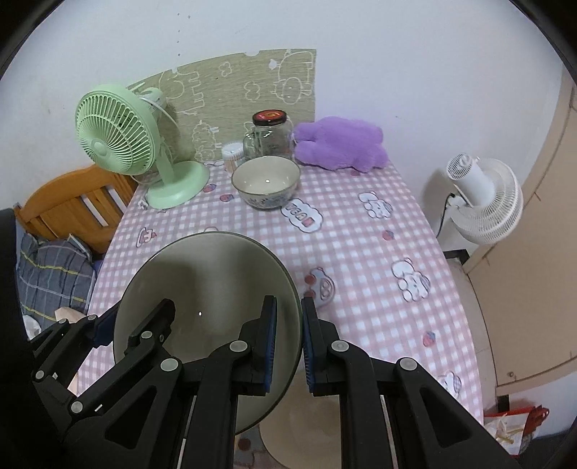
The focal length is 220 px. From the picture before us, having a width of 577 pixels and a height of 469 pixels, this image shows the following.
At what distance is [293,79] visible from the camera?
400 mm

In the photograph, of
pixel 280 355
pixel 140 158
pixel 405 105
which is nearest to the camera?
pixel 280 355

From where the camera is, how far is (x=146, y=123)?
26.1cm

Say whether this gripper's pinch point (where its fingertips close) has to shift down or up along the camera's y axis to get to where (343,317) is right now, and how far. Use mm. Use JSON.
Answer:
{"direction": "down", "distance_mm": 64}

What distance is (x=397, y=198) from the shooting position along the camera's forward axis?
1.438 feet

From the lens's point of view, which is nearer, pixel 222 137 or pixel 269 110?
pixel 269 110

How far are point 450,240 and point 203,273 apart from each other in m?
1.311

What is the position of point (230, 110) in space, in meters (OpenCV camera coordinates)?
(-0.137, -0.330, 0.453)

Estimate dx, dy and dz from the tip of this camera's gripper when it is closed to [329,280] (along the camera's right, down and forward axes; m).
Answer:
(0.065, 0.015, 0.207)

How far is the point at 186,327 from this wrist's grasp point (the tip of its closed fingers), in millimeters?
78

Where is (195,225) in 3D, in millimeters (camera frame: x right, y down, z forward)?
(-182, -43, 418)

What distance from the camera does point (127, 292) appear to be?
0.120 metres

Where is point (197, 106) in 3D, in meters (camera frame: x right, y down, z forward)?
(-0.216, -0.342, 0.430)

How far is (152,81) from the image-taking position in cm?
34.3

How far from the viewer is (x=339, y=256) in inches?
14.19

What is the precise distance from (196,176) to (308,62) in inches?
14.84

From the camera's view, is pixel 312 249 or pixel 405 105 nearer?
pixel 312 249

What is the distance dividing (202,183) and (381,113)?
19.38 inches

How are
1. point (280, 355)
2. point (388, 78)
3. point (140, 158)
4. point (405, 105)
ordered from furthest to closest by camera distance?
point (405, 105)
point (388, 78)
point (140, 158)
point (280, 355)

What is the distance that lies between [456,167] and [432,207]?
0.340 metres

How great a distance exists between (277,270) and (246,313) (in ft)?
0.137

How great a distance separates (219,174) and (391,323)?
0.491m

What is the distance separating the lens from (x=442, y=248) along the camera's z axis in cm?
105.6

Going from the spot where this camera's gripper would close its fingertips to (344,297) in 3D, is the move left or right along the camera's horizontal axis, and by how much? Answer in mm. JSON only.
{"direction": "right", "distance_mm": 85}

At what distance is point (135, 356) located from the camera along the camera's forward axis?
0.261 ft

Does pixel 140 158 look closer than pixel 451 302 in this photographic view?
No

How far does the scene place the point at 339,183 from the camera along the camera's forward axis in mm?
470
